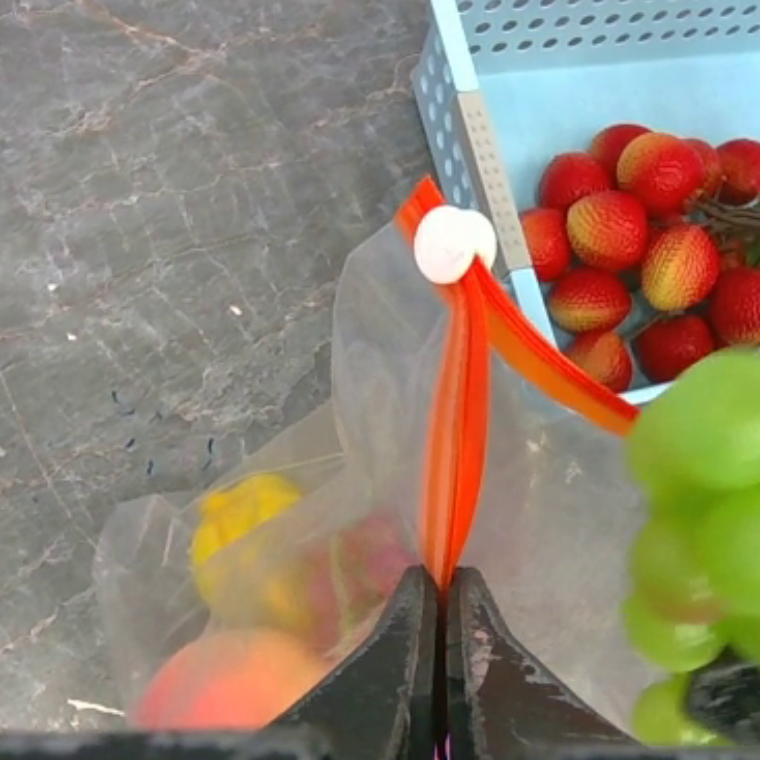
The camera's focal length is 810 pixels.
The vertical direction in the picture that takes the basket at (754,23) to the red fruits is down.
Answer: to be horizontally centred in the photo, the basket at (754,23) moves left.
